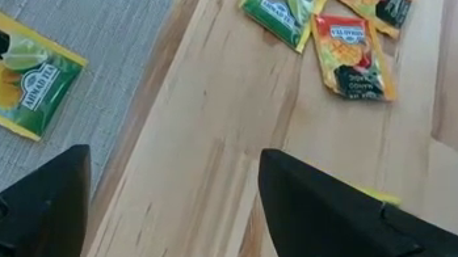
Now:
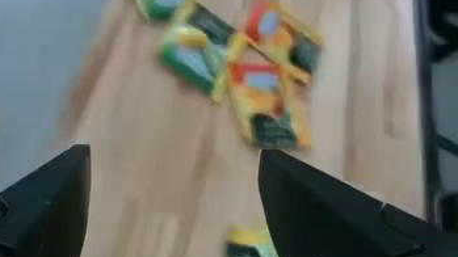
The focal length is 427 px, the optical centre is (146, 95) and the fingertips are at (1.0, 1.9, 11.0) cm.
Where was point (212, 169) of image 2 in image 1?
[295, 117]
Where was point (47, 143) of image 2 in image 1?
[139, 84]
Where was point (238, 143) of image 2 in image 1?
[322, 93]
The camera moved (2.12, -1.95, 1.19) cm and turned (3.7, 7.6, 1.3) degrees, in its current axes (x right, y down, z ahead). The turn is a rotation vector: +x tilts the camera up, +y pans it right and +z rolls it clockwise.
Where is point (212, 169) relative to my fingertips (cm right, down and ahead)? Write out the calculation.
In image 1: (295, 117)
Lens distortion: small
Without the rotation = (295, 117) rotated by (-3.7, -7.6, -1.3) degrees = (235, 141)
Shift in y = 141 - 169 = -28 px
Pixels from centre = 141 - 95 = 46 px
Depth = (focal length * move down - pixels from centre * move ahead) / shift = (427 * (-1.95) - 46 * 1.19) / (-28) = (-832.65 - 54.74) / (-28) = -887.39 / (-28) = 31.7 cm
Right of the camera = (x - centre x) * depth / focal length = (212 - 146) * 31.7 / 427 = 4.9 cm
Down from the camera = (y - centre y) * depth / focal length = (169 - 95) * 31.7 / 427 = 5.5 cm
From the fingertips = (right, down, depth) - fingertips = (4.9, 5.5, 31.7) - (1.0, 1.9, 11.0) = (3.9, 3.6, 20.7) cm
Between the fingers? no
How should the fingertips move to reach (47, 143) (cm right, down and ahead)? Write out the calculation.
In image 1: (139, 84)
Lens distortion: small
Without the rotation = (139, 84) rotated by (-3.7, -7.6, -1.3) degrees = (82, 112)
Shift in x = 82 - 47 = 35 px
Pixels from centre = 82 - 146 = -64 px
Depth = (focal length * move right - pixels from centre * move ahead) / shift = (427 * 2.12 - (-64) * 1.19) / 35 = (905.24 - (-76.16)) / 35 = 981.4 / 35 = 28.0 cm
Right of the camera = (x - centre x) * depth / focal length = (47 - 146) * 28.0 / 427 = -6.5 cm
Down from the camera = (y - centre y) * depth / focal length = (143 - 95) * 28.0 / 427 = 3.1 cm
From the fingertips = (right, down, depth) - fingertips = (-6.5, 3.1, 28.0) - (1.0, 1.9, 11.0) = (-7.5, 1.2, 17.0) cm
Between the fingers? no
